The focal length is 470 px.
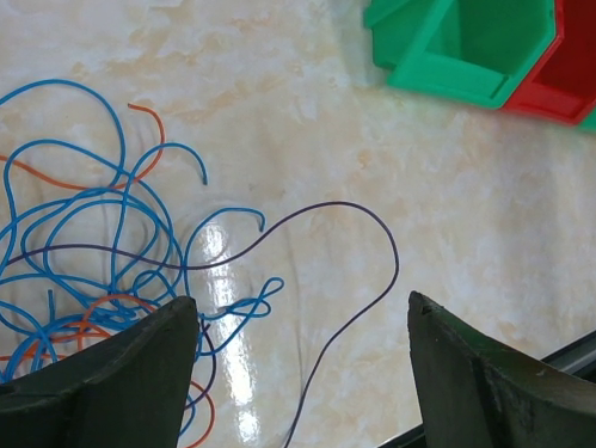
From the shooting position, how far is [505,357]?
0.301ft

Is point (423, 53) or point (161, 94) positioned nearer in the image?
point (161, 94)

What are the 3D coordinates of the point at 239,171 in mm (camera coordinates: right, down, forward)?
(-36, -32, 290)

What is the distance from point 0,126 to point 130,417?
0.19 m

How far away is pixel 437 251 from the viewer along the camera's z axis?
37.9cm

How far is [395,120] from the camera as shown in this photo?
1.200 feet

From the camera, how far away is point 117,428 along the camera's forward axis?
0.09m

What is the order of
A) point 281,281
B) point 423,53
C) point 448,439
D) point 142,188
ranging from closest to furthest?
1. point 448,439
2. point 142,188
3. point 281,281
4. point 423,53

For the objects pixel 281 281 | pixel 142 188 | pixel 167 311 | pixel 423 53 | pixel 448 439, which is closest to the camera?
pixel 448 439

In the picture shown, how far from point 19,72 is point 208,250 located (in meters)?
0.13

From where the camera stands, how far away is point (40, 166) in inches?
9.14

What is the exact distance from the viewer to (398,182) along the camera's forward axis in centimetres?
36.1

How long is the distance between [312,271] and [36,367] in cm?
16.9

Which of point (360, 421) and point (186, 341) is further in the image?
point (360, 421)

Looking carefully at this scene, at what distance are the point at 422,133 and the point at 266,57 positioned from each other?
0.14 metres

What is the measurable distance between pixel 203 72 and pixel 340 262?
5.98 inches

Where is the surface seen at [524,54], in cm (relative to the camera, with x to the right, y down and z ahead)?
(17.5, -13.0, 36.3)

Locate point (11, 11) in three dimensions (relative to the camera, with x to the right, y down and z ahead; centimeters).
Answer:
(-14.1, -10.5, 23.2)

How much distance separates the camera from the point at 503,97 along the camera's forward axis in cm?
38.2

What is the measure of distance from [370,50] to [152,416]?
32.1 cm

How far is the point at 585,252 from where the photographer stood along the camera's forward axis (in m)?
0.50

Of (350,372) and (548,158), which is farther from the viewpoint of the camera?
(548,158)

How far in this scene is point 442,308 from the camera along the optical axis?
0.13 meters
